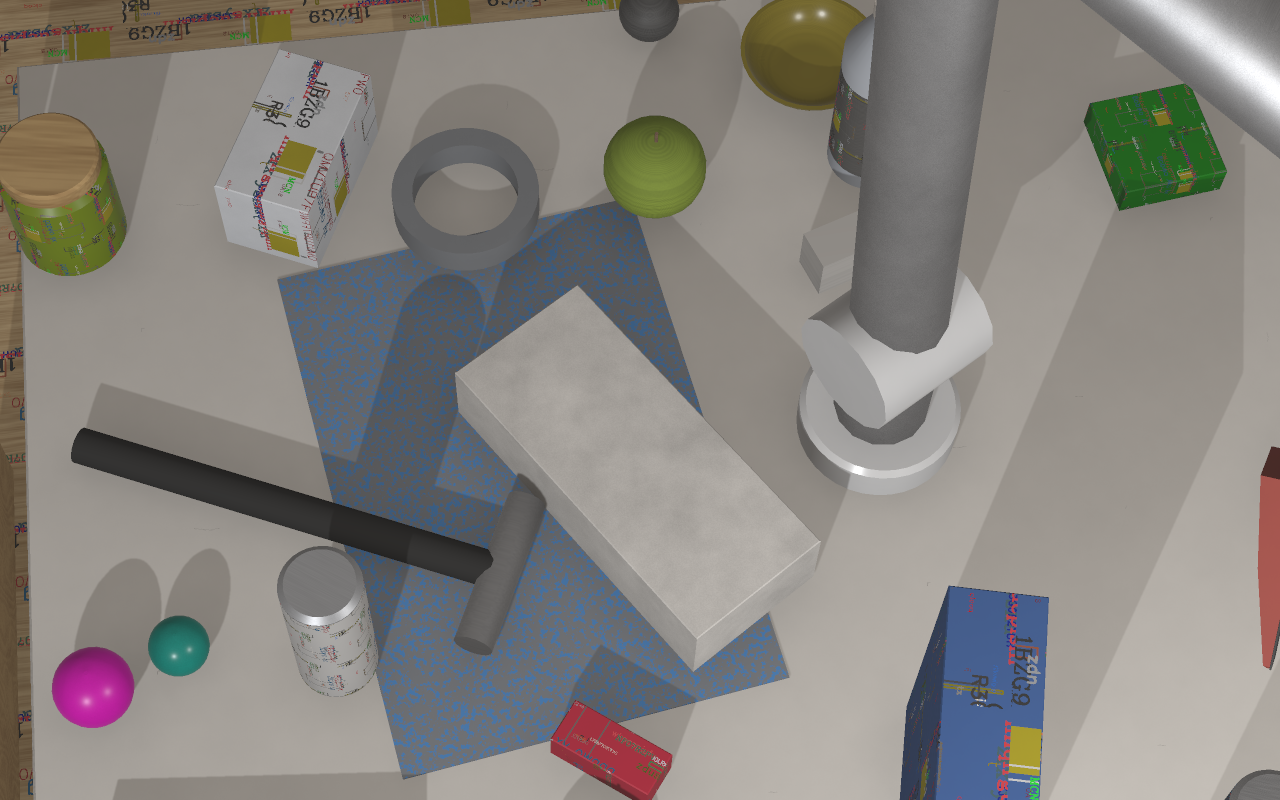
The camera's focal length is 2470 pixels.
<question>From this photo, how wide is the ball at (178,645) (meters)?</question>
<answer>0.04</answer>
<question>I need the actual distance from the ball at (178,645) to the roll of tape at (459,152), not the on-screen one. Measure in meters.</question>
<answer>0.43</answer>
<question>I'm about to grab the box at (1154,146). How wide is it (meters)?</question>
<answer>0.08</answer>
